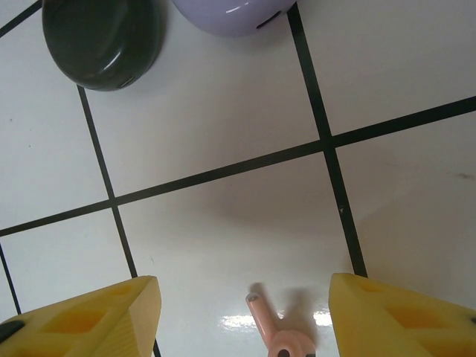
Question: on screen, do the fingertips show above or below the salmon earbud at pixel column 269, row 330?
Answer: In the shot, the fingertips are above the salmon earbud at pixel column 269, row 330.

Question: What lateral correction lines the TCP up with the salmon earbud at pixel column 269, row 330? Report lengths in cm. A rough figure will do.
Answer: Roughly 1 cm right for the salmon earbud at pixel column 269, row 330.

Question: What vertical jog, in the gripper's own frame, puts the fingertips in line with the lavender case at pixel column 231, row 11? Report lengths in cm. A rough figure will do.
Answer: In the gripper's frame, the vertical correction needed to align with the lavender case at pixel column 231, row 11 is 8 cm up.

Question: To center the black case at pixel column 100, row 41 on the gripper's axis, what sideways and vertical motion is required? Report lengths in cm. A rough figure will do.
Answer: The alignment correction needed for the black case at pixel column 100, row 41 in gripper coordinates is 5 cm left and 7 cm up.

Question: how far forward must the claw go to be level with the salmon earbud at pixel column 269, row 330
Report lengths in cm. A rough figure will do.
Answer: 1 cm forward.

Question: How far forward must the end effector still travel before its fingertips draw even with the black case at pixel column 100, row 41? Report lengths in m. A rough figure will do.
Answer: Close to 0.05 m.

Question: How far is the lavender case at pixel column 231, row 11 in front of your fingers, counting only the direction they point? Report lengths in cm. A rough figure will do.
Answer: Roughly 3 cm.

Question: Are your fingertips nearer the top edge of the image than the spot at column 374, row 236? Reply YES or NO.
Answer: NO.

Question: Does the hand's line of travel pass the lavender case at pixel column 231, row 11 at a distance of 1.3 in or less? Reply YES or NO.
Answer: NO

